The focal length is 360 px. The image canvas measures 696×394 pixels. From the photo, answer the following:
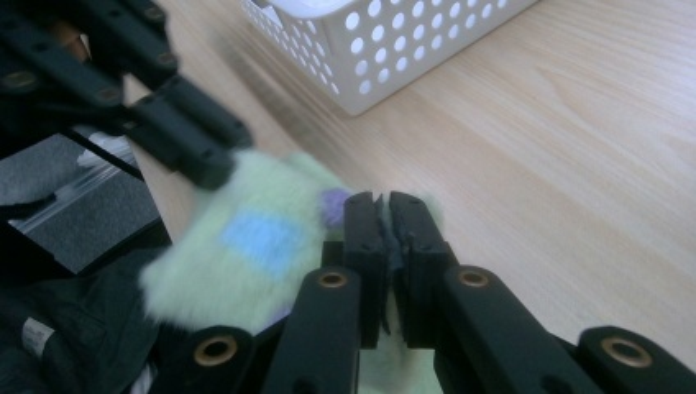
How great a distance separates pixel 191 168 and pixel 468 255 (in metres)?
0.134

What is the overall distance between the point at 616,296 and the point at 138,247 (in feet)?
1.574

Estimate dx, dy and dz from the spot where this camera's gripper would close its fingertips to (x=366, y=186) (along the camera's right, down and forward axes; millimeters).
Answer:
(3, -13, 104)

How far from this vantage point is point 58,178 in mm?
1252

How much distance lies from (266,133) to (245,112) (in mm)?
34

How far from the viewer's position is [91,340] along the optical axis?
29.6cm

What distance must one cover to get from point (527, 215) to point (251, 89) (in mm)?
225

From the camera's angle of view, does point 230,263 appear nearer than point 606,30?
Yes

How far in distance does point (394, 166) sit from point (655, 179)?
0.133 m

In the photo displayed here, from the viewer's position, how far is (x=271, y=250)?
98 millimetres

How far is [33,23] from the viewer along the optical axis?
5.19 inches

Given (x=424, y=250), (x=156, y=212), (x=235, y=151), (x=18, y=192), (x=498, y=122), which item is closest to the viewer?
(x=424, y=250)

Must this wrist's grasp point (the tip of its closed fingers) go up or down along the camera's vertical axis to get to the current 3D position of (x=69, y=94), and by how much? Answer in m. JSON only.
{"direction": "up", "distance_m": 0.042}

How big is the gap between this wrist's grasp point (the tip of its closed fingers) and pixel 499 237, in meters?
0.098

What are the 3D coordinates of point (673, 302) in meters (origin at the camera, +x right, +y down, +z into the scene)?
(0.137, 0.045, 0.149)

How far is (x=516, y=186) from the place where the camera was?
19.4cm

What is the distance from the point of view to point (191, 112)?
0.120 meters

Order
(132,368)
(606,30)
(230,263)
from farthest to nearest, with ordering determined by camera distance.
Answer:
1. (132,368)
2. (606,30)
3. (230,263)

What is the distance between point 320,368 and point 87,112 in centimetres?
12.8

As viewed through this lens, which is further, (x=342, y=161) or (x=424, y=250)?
(x=342, y=161)

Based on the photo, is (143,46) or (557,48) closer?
(143,46)

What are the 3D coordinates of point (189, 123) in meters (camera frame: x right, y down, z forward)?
(-0.052, -0.024, 0.117)

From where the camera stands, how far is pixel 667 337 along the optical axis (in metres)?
0.143

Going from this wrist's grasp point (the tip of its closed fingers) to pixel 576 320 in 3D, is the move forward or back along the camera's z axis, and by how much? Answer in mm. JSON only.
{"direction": "forward", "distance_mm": 41}

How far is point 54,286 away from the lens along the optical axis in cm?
34.0

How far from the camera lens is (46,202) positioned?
1.194 meters

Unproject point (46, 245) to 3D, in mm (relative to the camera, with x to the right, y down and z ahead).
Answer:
(-927, 150, 1092)
